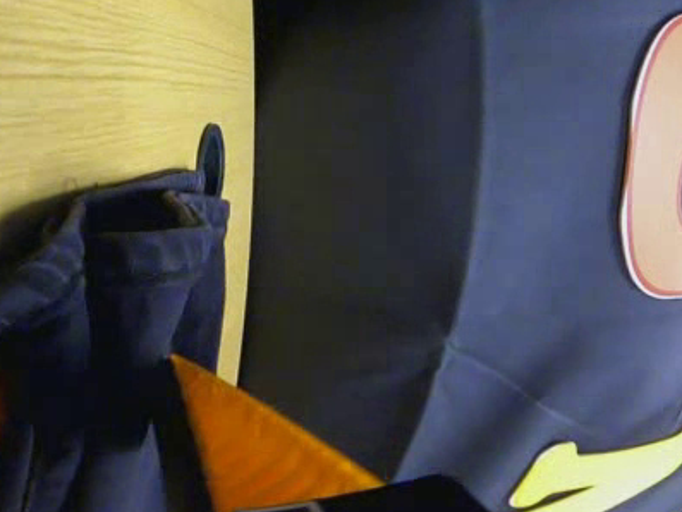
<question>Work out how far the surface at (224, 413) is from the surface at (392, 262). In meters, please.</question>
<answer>roughly 0.350 meters</answer>
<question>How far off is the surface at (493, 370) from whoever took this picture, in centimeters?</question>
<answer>I'd estimate 48.7 centimeters.</answer>
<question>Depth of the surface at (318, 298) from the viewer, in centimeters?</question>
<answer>That's 47.7 centimeters.</answer>
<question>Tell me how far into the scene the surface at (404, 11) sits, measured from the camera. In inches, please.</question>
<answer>That's 15.5 inches.</answer>
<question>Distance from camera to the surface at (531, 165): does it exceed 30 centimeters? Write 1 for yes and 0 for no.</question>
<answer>1</answer>
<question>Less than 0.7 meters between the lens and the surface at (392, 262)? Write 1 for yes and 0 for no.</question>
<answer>1</answer>
